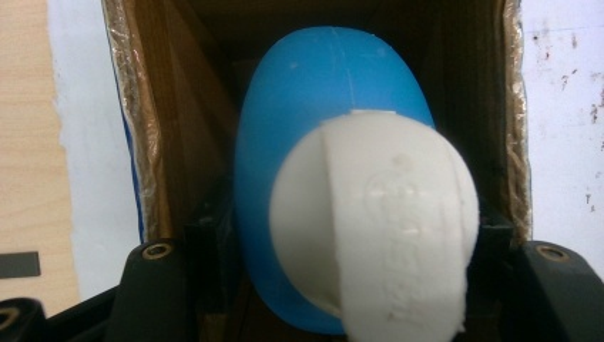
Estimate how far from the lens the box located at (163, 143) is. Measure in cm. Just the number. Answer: 8
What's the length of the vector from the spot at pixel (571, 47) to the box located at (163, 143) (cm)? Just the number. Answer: 31
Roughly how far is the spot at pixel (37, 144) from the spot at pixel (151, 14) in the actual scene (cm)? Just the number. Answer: 23
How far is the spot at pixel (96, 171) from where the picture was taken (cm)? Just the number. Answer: 24
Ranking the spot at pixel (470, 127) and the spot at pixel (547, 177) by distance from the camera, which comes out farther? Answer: spot at pixel (547, 177)
